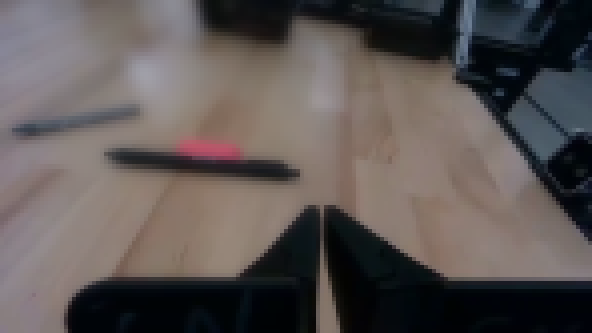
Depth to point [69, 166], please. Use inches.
8.3

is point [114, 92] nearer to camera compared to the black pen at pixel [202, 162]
no

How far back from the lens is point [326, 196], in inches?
9.2

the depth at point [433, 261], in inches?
8.1

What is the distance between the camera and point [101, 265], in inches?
6.5

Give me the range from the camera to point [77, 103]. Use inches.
10.5

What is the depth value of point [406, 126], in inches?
13.2

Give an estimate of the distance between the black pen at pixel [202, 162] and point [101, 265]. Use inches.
3.7

